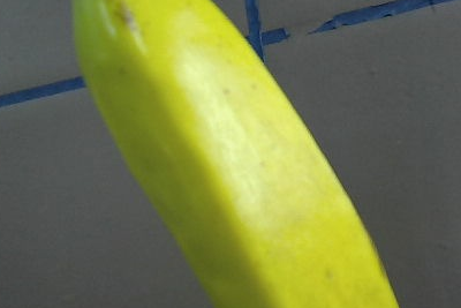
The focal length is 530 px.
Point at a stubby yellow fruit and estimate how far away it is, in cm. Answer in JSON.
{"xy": [212, 141], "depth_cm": 10.1}
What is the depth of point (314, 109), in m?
0.379
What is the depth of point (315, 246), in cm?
10.8
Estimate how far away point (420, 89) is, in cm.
36.0
